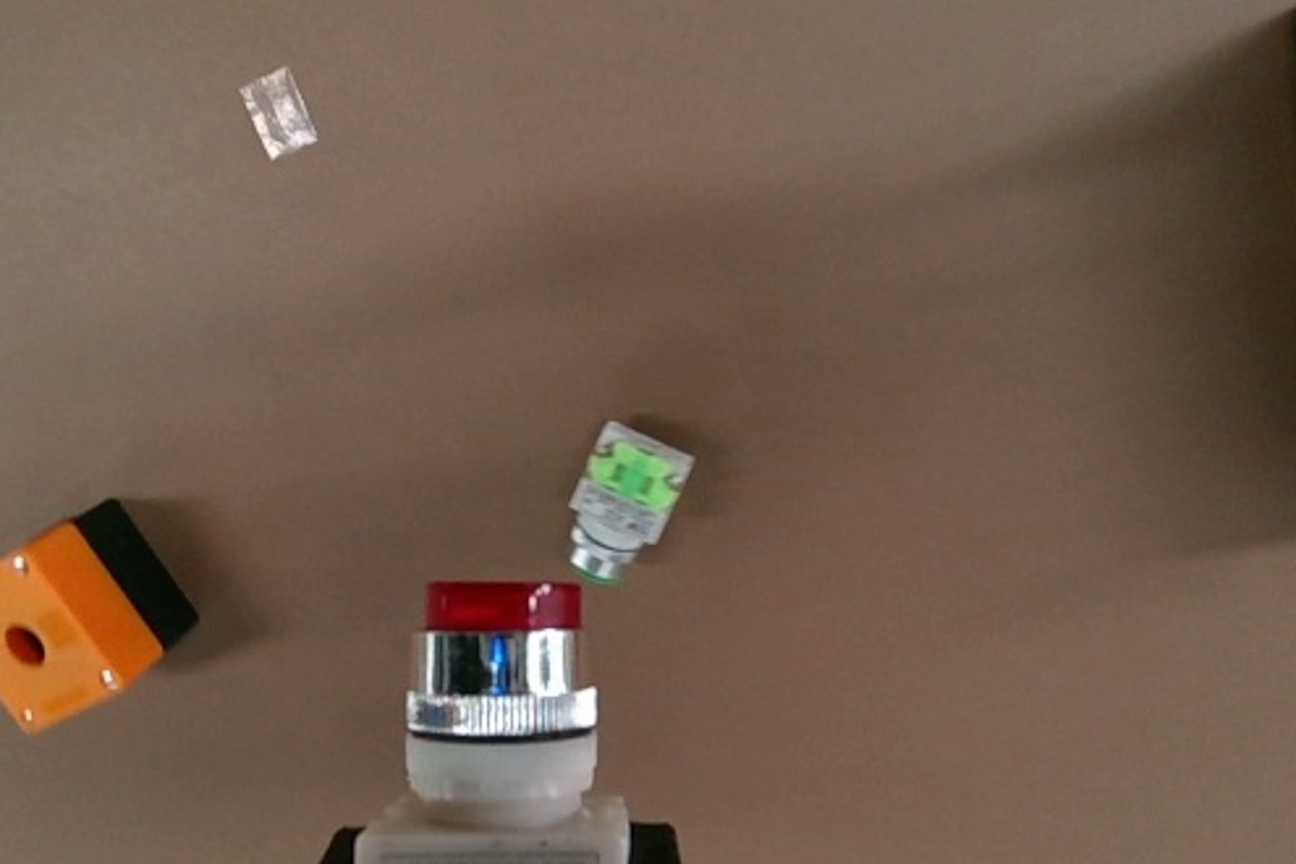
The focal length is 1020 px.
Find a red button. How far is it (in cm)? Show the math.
Position in the image: (459, 606)
Edges: (428, 607), (579, 607)
Size in pixels = 579 - 428 = 151 px
True size ≈ 2.4 cm
Depth = focal length * true size / size in pixels = 1020 * 2.4 / 151 = 16.2 cm
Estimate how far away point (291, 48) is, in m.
0.39
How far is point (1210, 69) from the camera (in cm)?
32.7
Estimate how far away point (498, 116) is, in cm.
38.5
